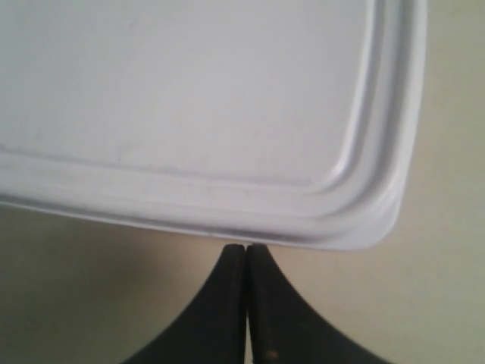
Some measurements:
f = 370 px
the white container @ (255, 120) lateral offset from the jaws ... 0.005 m to the right
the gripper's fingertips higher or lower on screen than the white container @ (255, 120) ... lower
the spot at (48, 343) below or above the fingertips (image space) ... below
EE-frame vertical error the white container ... 0.035 m up
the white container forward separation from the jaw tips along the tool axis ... 0.060 m
